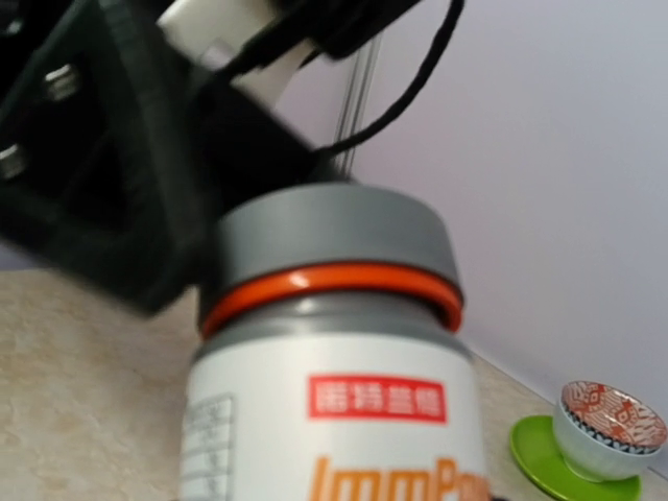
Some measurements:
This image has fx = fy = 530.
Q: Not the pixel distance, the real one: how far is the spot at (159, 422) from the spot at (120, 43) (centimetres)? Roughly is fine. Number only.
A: 43
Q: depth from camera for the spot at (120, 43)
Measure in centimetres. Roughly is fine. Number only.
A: 10
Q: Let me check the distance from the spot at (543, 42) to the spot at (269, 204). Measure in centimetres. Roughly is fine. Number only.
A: 72
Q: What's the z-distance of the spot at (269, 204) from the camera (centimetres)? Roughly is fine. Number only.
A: 9
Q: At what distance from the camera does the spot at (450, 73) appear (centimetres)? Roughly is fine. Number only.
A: 80
